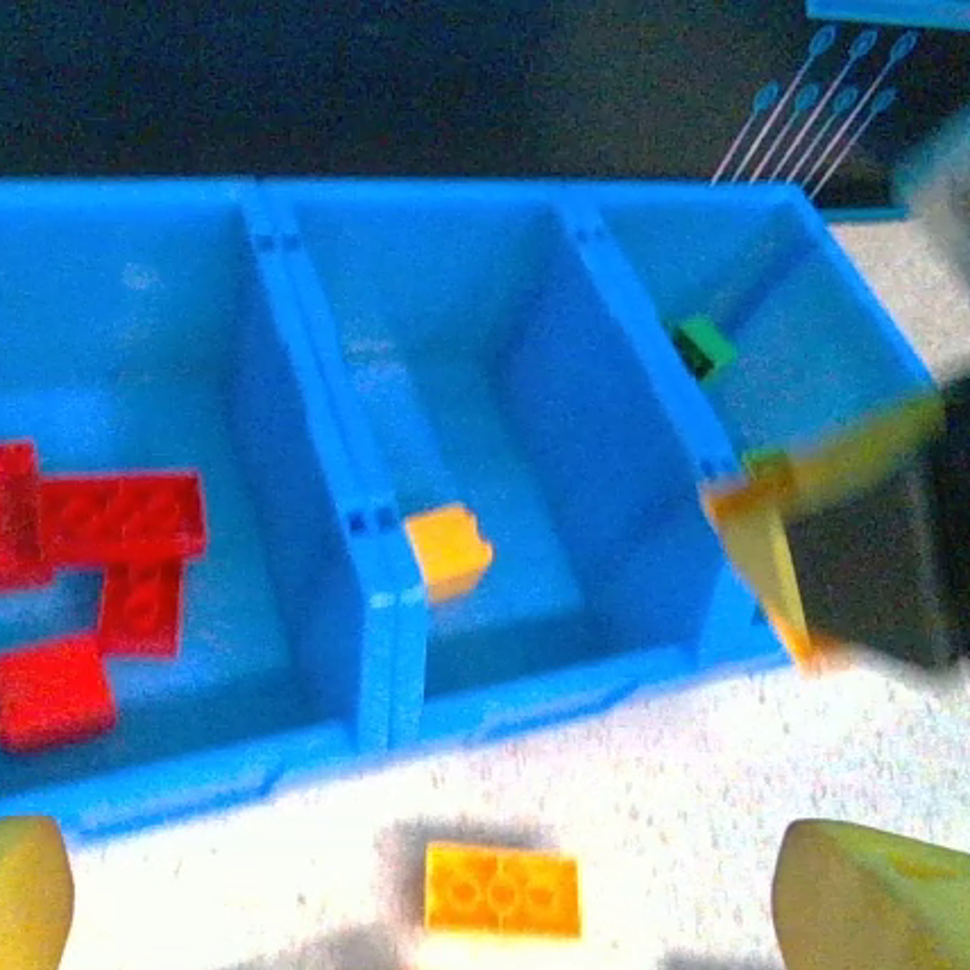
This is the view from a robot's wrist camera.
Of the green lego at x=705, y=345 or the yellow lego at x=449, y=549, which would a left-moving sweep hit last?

The yellow lego.

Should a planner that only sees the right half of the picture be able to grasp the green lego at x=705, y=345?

Yes.

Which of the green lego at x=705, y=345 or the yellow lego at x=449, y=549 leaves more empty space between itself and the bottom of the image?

The green lego.

